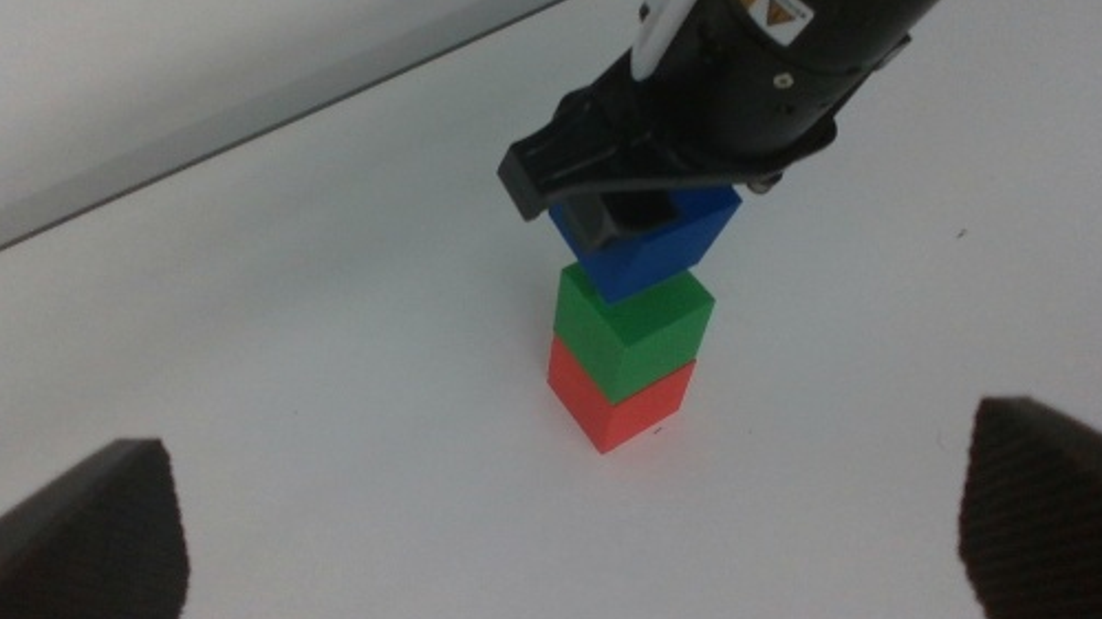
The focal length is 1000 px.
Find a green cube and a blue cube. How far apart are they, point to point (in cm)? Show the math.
Green cube: pixel (631, 340), depth ≈ 41.9 cm
Blue cube: pixel (646, 258), depth ≈ 39.1 cm
Offset across the image ≈ 3.5 cm
Depth offset = 41.9 − 39.1 = 2.8 cm
Straight-line distance = √(offset across the image² + depth offset²) = √(3.5² + 2.8²) = 4.5 cm
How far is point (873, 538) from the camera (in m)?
0.482
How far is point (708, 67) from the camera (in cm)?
30.2
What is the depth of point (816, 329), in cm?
55.7
